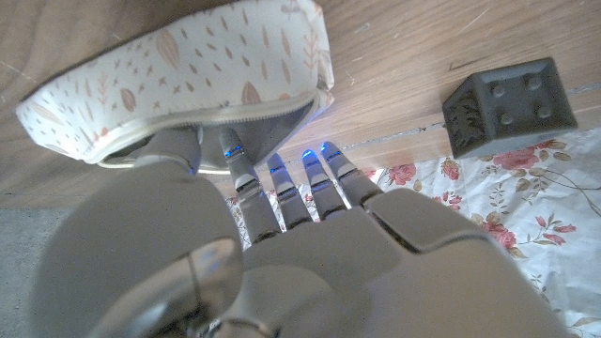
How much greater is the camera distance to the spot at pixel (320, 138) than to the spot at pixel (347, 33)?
About 15.4 cm further away.
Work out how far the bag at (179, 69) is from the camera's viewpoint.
Close to 9.0 cm.
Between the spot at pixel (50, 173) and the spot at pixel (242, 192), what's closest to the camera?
I'd say the spot at pixel (242, 192).
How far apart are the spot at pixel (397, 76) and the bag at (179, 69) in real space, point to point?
My estimate is 14.6 cm.
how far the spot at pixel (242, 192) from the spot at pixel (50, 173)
Looks like 34.1 cm.
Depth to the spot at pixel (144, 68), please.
The depth is 9.4 cm.
